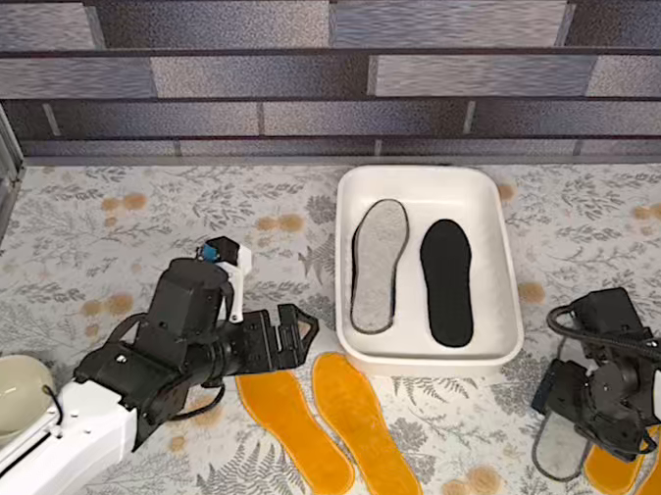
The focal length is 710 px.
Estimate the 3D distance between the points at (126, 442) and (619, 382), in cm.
44.4
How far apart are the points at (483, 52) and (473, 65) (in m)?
0.031
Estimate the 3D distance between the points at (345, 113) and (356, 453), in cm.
56.7
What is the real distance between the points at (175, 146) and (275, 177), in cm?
19.1
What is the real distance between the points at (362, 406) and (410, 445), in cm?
7.9
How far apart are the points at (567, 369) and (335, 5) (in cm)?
60.5
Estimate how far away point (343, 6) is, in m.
1.054
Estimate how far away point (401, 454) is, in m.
0.909
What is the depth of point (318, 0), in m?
1.048
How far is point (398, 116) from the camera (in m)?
1.208
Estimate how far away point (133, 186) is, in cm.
120.6
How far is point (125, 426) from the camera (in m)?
0.560
